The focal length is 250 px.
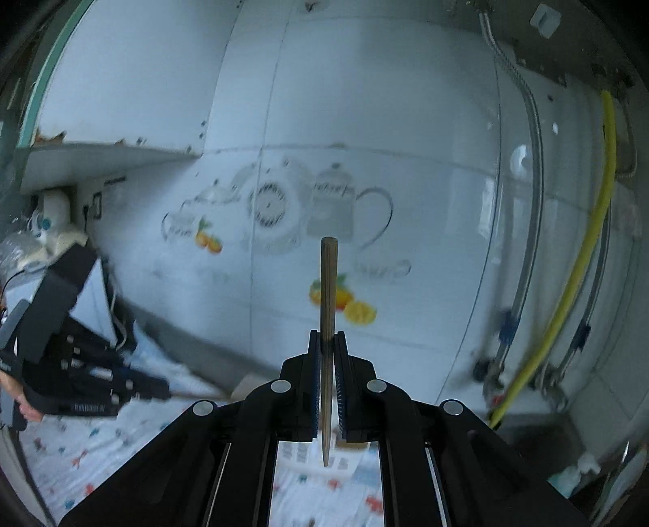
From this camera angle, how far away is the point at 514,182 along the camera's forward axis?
0.232 meters

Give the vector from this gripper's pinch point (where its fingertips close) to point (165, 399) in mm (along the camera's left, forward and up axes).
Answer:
(152, 52, -81)

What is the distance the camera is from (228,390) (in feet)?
1.427

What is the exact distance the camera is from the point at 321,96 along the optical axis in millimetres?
279

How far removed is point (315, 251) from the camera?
0.337 m

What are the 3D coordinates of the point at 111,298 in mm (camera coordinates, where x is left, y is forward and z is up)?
(576, 493, -62)

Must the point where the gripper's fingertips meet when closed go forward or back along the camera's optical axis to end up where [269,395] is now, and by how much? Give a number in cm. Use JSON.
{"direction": "back", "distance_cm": 5.7}

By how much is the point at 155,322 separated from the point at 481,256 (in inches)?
25.64

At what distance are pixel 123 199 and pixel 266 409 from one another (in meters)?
0.661

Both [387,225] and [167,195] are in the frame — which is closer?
[387,225]

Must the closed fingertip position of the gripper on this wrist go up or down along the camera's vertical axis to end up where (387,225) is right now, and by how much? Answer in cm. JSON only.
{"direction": "up", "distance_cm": 9.9}

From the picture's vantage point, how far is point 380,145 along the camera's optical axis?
277 mm

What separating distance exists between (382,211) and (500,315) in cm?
21.8

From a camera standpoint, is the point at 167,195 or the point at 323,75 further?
the point at 167,195

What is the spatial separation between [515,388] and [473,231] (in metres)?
0.258

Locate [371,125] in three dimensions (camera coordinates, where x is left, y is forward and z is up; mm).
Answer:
(-61, 273, 191)

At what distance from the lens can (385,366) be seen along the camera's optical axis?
0.348m

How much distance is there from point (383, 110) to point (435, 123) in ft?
0.223

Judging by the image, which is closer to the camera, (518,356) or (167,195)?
(518,356)

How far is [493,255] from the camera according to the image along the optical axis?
265 millimetres

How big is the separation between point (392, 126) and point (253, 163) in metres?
0.203

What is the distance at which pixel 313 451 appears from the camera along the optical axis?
27.4cm

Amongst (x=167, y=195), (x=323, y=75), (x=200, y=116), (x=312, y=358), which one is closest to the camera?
(x=312, y=358)

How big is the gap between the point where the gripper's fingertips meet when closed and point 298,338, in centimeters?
26.3

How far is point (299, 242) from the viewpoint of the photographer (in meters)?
0.341

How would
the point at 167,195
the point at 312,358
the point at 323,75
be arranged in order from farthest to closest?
the point at 167,195 → the point at 323,75 → the point at 312,358

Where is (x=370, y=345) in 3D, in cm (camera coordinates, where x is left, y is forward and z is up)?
(-6.7, 34.6, -10.0)
